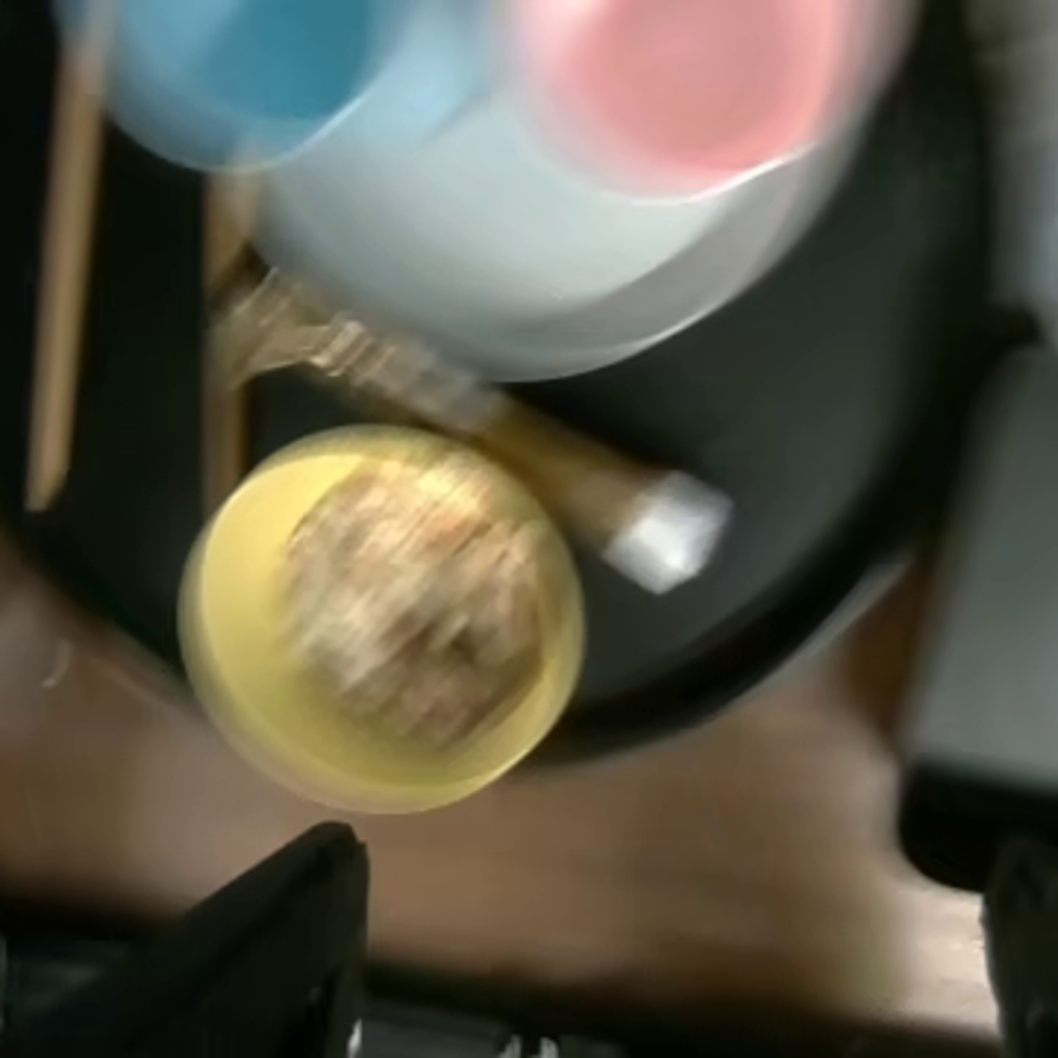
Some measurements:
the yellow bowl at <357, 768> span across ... 12 cm
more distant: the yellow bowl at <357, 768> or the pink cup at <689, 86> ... the yellow bowl
